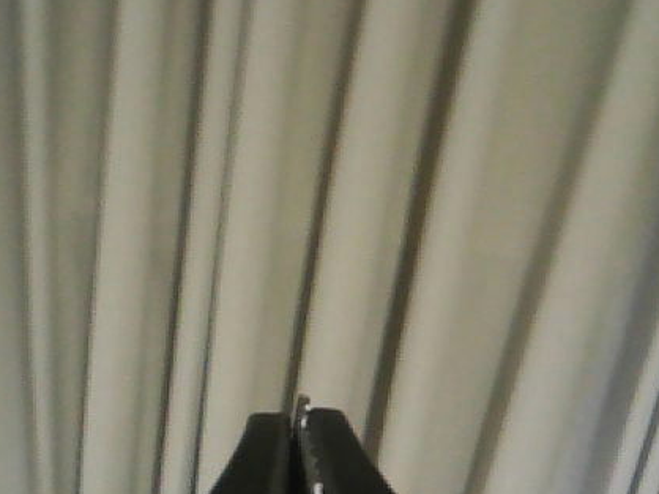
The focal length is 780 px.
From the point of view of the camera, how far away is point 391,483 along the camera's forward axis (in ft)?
3.02

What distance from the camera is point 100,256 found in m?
0.82

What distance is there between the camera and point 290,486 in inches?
3.67

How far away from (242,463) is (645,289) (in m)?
0.89

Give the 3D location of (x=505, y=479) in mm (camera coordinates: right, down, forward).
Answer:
(209, 277, 936)

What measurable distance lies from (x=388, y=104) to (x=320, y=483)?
2.395 feet

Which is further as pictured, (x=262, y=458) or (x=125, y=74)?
(x=125, y=74)

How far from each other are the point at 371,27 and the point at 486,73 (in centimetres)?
12.2

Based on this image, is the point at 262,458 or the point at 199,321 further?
the point at 199,321

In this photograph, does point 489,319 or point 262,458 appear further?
point 489,319

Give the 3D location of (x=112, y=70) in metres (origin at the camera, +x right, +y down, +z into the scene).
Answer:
(-0.214, -0.175, 0.775)

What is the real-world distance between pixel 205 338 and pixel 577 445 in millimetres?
467

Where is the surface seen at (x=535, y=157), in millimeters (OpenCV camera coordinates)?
(220, -96, 851)

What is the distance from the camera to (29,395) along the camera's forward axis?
870 mm

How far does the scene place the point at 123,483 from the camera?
932mm

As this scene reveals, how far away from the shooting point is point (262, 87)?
772mm

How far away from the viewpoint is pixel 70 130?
80.5 centimetres

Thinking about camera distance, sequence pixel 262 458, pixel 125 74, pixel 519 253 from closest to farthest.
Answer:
1. pixel 262 458
2. pixel 125 74
3. pixel 519 253

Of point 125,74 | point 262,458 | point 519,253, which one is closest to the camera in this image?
point 262,458

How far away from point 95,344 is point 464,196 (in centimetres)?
43.0

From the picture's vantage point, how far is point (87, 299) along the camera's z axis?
0.88 meters

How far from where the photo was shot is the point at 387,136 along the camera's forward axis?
0.81 meters

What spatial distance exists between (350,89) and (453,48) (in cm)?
11.9
